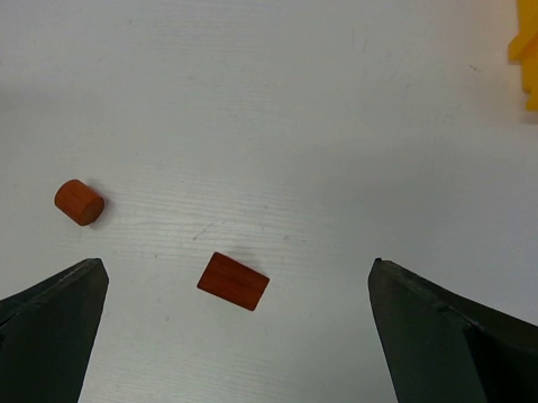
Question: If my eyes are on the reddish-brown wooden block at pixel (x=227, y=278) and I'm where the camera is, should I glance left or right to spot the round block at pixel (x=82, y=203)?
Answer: left

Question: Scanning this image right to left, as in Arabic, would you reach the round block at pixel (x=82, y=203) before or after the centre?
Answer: after

